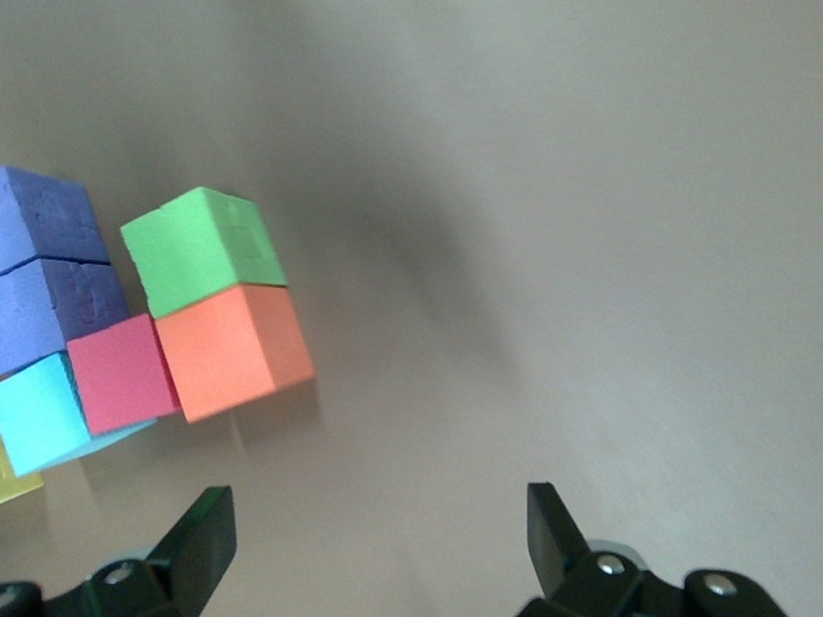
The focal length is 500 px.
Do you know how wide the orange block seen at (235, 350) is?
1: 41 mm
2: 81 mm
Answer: 2
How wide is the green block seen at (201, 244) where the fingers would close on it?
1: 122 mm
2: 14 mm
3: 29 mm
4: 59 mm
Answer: 4
